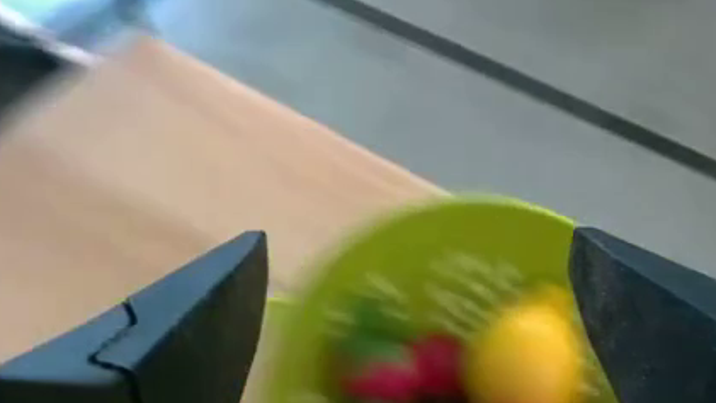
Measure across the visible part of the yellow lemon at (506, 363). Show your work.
Physical size ≈ 4.5 cm
Opposite edges: (465, 371), (582, 350)
Size in the image = sqrt((582 - 465)^2 + (371 - 350)^2) = 119 px
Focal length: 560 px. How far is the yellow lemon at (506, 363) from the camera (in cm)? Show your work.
Depth = focal length * physical size / size in the image = 560 * 4.5 / 119 = 21.2 cm
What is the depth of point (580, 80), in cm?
179.5
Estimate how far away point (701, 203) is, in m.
1.549
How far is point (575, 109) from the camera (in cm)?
171.8
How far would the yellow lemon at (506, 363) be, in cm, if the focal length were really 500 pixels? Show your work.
Depth = focal length * physical size / size in the image = 500 * 4.5 / 119 = 18.9 cm
